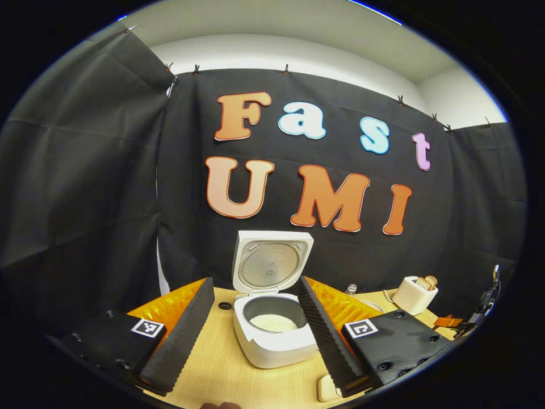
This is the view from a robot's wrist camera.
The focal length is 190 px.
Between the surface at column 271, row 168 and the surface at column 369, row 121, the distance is 24.5 inches.
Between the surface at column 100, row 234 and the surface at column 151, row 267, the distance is 16.7 inches.
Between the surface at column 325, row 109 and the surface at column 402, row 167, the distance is 21.4 inches.
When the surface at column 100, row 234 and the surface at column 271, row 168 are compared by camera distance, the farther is the surface at column 271, row 168.
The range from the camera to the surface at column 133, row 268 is 24.2 inches.
